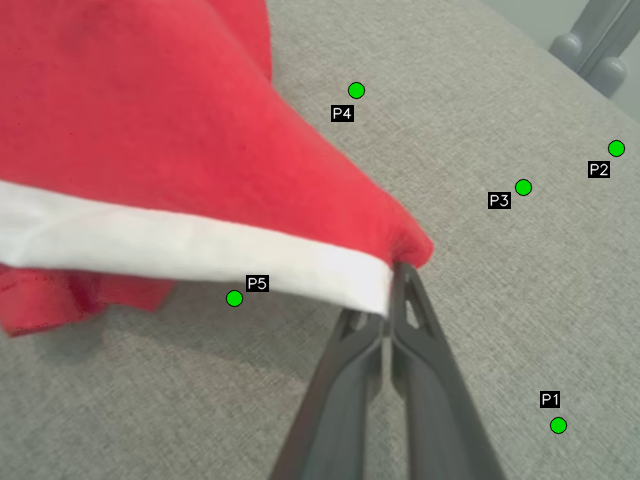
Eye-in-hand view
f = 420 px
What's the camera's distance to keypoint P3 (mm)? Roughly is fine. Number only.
192
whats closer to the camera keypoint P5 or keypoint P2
keypoint P5
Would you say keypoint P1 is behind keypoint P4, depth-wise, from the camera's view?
No
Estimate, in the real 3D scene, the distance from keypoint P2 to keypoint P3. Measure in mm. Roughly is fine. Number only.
86
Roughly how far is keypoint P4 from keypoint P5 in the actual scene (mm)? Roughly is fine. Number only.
122
